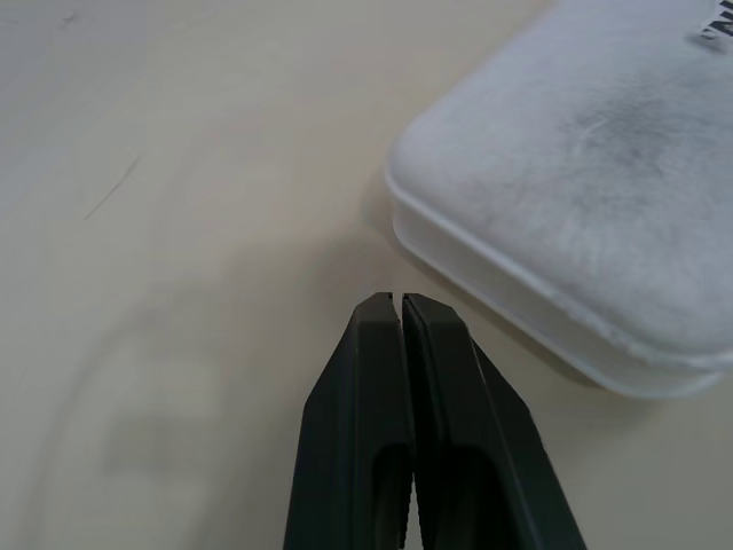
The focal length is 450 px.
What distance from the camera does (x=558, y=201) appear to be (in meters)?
0.092

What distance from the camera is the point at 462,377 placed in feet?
0.213

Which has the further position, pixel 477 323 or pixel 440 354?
pixel 477 323

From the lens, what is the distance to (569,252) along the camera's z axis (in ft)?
0.284

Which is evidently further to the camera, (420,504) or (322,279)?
(322,279)

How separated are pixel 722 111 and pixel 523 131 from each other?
0.147 feet

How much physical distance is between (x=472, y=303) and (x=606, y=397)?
38 mm

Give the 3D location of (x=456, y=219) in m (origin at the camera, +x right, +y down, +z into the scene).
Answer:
(0.019, -0.012, 0.098)

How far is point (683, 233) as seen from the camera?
0.086 meters

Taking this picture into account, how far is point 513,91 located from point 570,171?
31 mm

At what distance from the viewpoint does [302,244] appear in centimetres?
13.8

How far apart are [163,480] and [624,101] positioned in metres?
0.146

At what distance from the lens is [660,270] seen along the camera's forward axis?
3.24 inches

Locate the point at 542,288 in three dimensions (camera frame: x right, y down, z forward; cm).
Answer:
(3.5, 0.2, 9.0)

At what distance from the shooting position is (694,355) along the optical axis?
78 millimetres

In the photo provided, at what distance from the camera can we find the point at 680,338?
0.078 metres

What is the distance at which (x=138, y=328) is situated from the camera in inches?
5.35

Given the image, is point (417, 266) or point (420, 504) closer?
point (420, 504)

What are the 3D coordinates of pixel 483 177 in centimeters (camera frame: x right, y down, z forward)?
(2.6, -2.2, 9.8)

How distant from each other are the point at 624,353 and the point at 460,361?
0.041 metres

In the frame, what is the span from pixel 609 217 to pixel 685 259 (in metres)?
0.015
